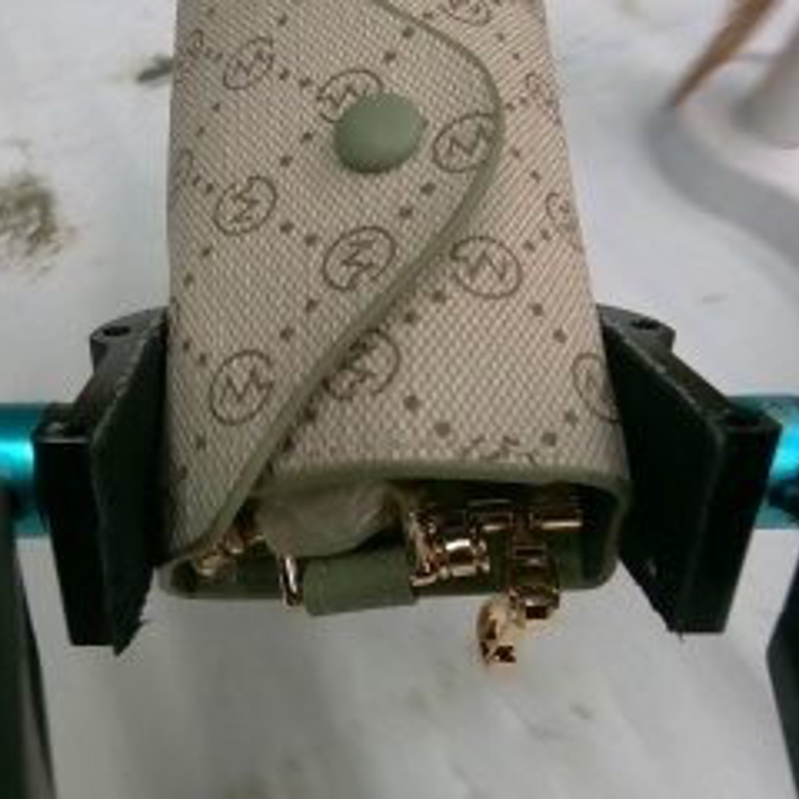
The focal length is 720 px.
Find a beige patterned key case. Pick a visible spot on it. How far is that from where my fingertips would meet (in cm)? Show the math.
Where the fingertips would meet: pixel (372, 454), depth ≈ 11.2 cm
Beige patterned key case: pixel (387, 357), depth ≈ 8.2 cm
Forward = object depth - fingertip depth = 8.2 - 11.2 = -3.0 cm
Right of the fingertips ≈ -0.1 cm
Down from the fingertips ≈ -1.3 cm
Total distance = √(forward² + right² + down²) = √((-3.0)² + (-0.1)² + (-1.3)²) = 3.3 cm
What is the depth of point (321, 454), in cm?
8.0
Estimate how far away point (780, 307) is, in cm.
17.8
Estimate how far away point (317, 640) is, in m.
0.133
